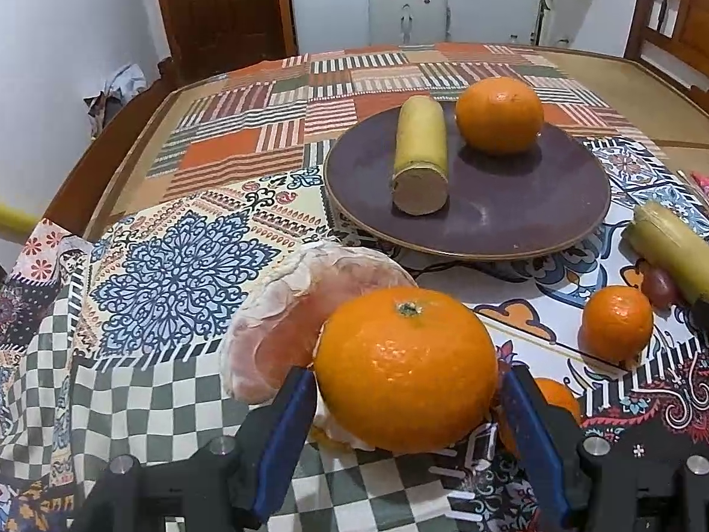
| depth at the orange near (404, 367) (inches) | 4.1 |
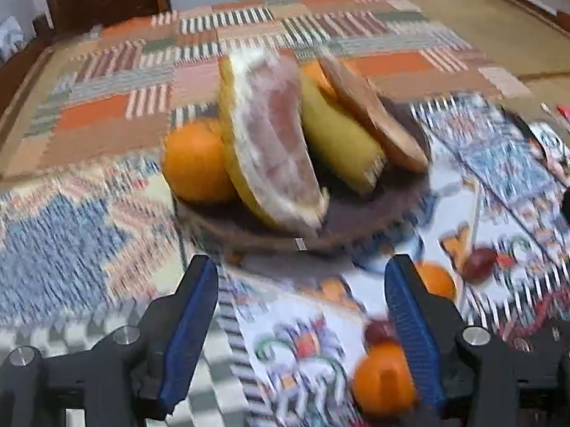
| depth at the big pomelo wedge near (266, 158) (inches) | 8.3 |
